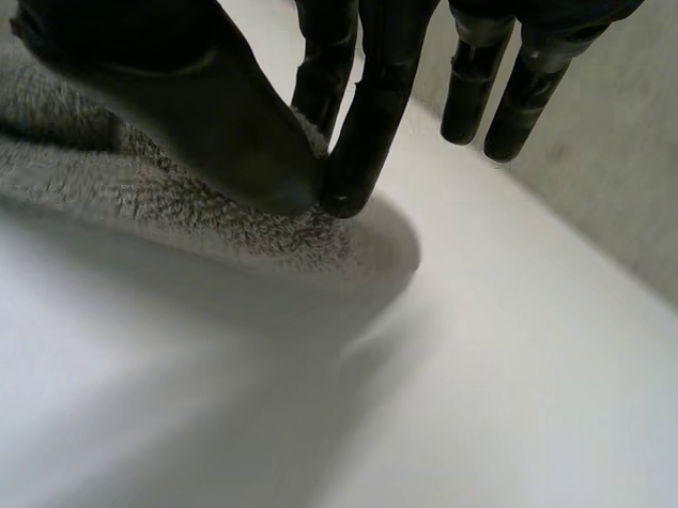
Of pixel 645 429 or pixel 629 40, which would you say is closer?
pixel 645 429

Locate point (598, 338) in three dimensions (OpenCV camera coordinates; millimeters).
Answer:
(270, 88, 437)

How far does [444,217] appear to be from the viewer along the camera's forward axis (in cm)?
45.6

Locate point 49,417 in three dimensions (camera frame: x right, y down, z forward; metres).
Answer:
(-0.121, 0.068, 0.174)

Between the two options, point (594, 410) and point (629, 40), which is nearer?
point (594, 410)

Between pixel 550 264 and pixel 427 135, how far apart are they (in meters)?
0.26

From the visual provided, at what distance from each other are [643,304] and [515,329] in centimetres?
30.9

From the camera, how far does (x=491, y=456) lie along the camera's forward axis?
0.27m

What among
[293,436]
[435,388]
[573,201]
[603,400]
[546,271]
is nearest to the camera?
[293,436]

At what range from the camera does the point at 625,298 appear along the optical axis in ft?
1.79

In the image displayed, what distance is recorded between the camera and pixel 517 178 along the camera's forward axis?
26.50 inches

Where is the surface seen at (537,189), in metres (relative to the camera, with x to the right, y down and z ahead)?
(0.311, -0.101, 0.660)

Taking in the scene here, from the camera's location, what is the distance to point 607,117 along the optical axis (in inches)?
22.87

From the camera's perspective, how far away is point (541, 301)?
43.3cm

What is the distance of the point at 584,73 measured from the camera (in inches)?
23.04

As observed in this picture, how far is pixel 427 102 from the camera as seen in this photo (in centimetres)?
73.1

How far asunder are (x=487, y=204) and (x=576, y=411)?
0.918 feet

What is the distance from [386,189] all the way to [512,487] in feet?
0.93

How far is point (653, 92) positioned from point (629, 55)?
0.06 meters

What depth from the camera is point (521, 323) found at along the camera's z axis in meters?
0.39

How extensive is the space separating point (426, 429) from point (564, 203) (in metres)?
0.52

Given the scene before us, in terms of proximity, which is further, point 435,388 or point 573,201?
point 573,201

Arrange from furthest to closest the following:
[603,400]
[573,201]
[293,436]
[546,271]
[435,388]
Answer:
[573,201] > [546,271] > [603,400] > [435,388] > [293,436]
